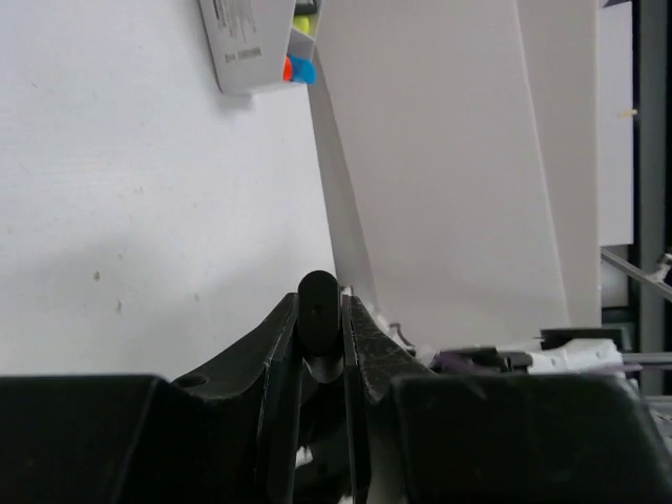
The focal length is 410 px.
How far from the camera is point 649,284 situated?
147.3 centimetres

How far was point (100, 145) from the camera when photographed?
0.272 m

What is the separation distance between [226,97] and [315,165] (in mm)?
319

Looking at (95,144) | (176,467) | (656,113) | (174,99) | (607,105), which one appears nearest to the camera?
(176,467)

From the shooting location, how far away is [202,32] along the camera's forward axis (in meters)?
0.411

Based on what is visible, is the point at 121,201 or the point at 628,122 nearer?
the point at 121,201

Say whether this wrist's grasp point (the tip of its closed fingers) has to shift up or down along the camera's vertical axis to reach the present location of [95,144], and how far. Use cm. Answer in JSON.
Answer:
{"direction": "up", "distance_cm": 9.1}

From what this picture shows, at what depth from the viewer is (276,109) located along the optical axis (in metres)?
0.594

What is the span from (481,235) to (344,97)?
0.414 meters

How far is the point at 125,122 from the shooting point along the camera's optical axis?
297 millimetres

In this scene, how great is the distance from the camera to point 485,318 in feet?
3.081

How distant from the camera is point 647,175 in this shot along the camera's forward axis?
3533mm

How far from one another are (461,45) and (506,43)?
0.089 meters

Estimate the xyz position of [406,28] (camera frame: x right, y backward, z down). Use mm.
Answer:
(131, -786, -441)

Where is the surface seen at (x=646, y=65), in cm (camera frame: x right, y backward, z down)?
(250.8, -332.0, -156.9)

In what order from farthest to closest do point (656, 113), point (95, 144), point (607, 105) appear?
1. point (656, 113)
2. point (607, 105)
3. point (95, 144)

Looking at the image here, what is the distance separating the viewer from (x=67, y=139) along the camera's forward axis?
24.8 centimetres

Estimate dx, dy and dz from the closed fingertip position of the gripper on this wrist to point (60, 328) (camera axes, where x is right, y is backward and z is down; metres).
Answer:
(-0.153, -0.083, 0.024)

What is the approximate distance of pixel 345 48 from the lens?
804 mm

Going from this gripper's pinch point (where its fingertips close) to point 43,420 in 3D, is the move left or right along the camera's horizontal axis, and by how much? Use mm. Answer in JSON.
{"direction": "left", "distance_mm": 18}

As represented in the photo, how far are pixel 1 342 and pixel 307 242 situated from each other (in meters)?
0.489

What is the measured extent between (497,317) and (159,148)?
2.705ft

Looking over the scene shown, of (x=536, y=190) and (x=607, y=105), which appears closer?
(x=536, y=190)

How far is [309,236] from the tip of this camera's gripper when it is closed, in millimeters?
541

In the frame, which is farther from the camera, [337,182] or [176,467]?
[337,182]

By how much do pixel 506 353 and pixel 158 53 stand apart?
42.0 cm

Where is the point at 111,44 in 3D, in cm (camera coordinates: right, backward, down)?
(-16.2, -29.0, -15.2)
